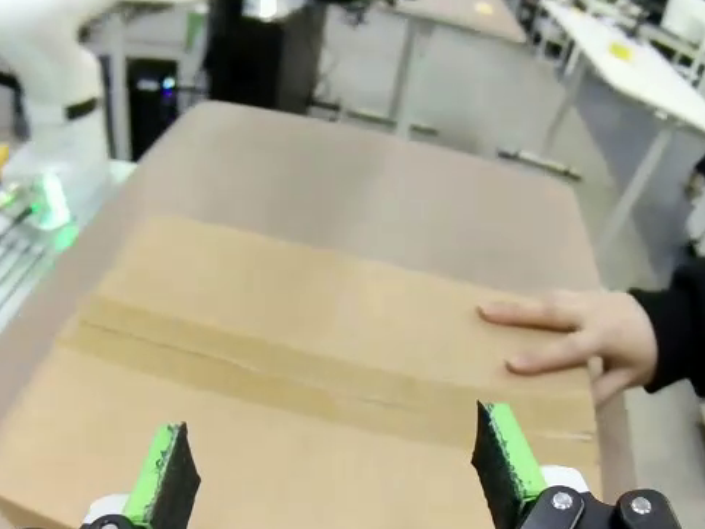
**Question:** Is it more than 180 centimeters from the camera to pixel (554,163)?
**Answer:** Yep

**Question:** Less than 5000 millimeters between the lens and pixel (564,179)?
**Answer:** Yep

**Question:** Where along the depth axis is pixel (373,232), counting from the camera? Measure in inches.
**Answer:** Looks like 24 inches.

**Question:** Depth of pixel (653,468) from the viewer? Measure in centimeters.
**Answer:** Around 147 centimeters.

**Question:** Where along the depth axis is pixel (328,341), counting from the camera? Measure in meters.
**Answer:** 0.33 meters from the camera.

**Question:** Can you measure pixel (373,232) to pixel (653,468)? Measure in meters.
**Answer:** Looks like 1.48 meters.

